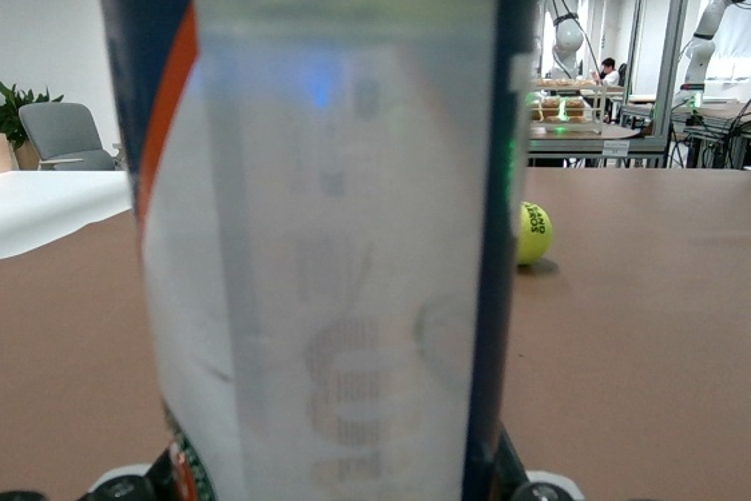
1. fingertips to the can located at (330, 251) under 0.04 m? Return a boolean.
False
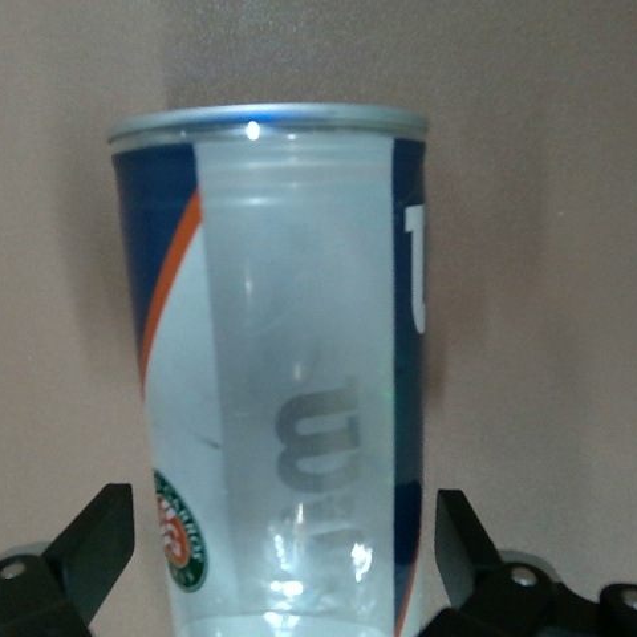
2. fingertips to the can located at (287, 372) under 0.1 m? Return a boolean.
True
